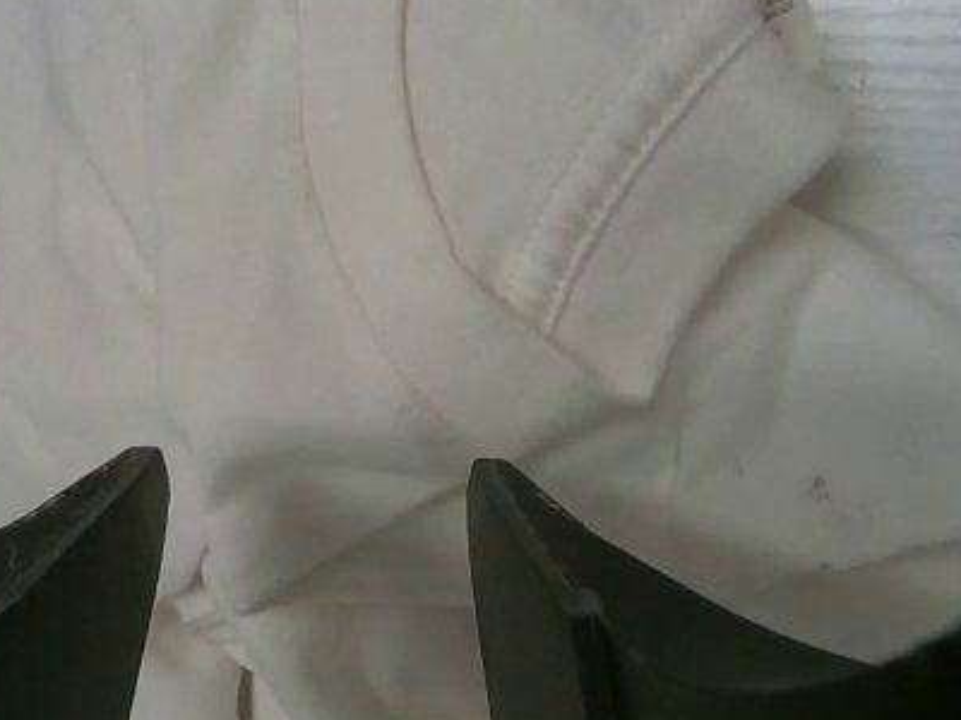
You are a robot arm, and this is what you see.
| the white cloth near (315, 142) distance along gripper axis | 6 cm |
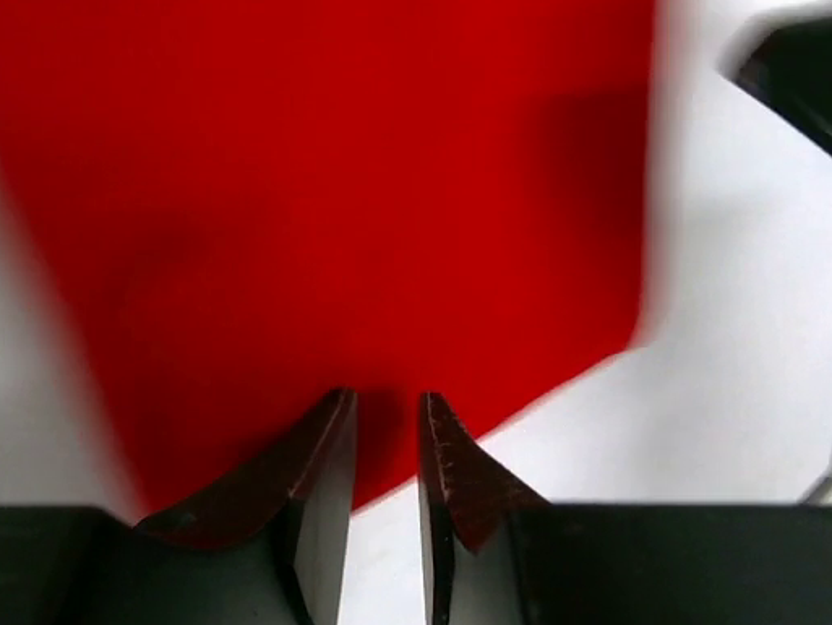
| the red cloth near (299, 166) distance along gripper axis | 4 cm |
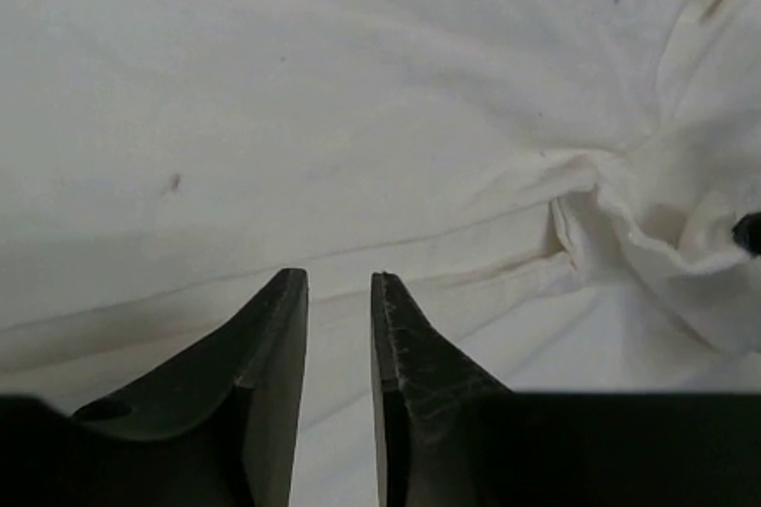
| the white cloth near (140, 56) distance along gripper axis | 7 cm |
